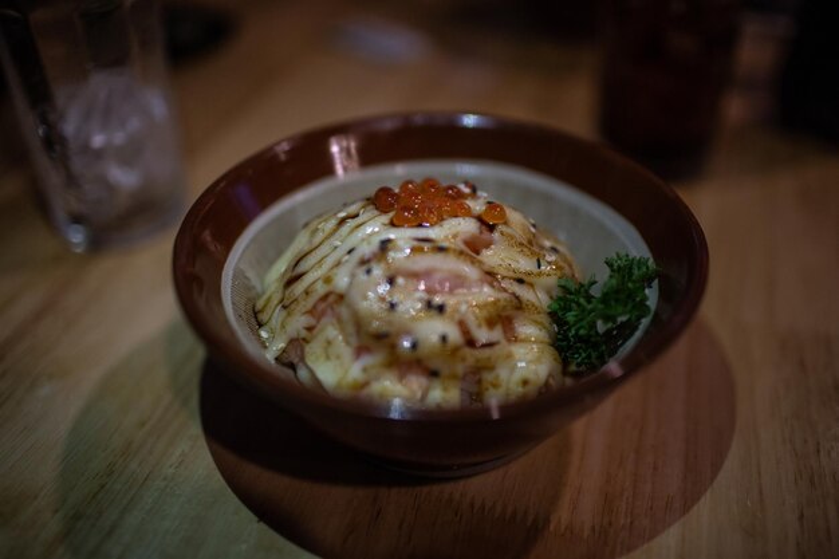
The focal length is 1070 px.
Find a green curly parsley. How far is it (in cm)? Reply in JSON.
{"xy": [601, 313], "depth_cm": 31.3}
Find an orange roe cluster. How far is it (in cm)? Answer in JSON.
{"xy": [432, 204], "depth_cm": 33.0}
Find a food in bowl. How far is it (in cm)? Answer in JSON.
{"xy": [432, 302], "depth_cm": 31.2}
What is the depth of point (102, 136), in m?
0.427
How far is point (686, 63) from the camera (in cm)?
45.9
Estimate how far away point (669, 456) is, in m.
0.337
